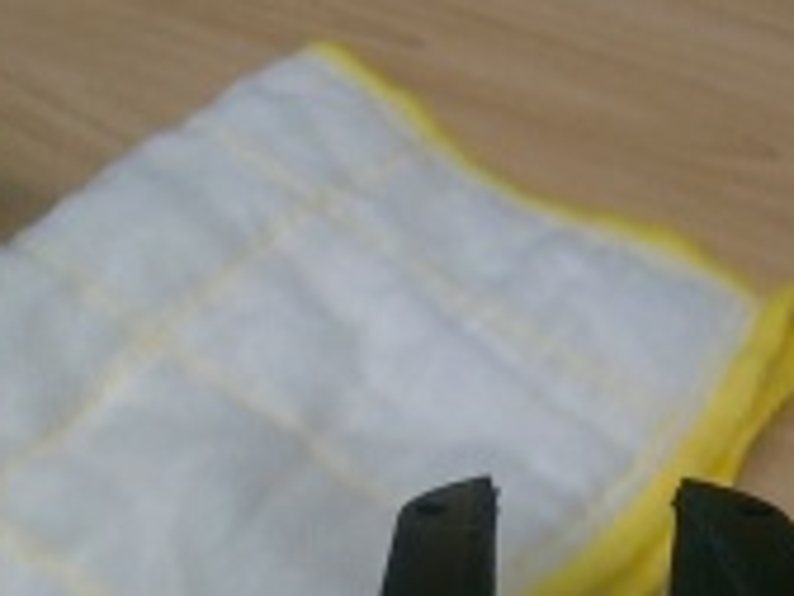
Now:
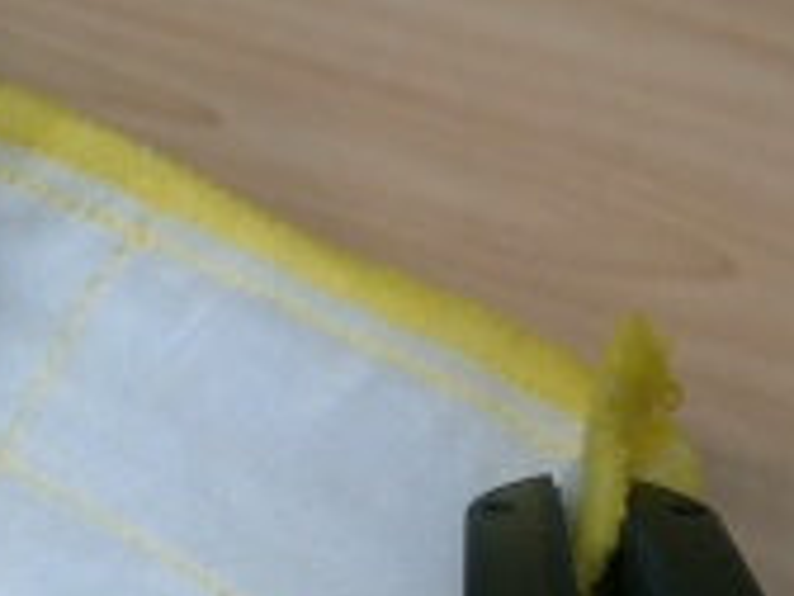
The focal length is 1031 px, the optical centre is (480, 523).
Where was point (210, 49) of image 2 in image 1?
[417, 5]
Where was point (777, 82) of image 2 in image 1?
out of view
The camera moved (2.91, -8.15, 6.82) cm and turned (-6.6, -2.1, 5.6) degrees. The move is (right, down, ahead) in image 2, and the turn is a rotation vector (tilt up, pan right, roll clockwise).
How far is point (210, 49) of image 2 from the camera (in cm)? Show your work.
In image 1: (417, 5)
Lens distortion: small
Corrected for the turn = (417, 5) rotated by (6.6, 2.1, -5.6) degrees = (392, -144)
Disparity in y = -144 - 49 = -193 px
Pixels from centre = -144 - 523 = -667 px
Depth = (focal length * move down - pixels from centre * move ahead) / disparity = (1031 * (-8.15) - (-667) * 6.82) / (-193) = (-8402.65 - (-4548.94)) / (-193) = -3853.71 / (-193) = 20.0 cm
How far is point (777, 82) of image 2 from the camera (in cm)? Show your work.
In image 1: out of view, so can't triangulate
Depth by eye ≈ 17.7 cm
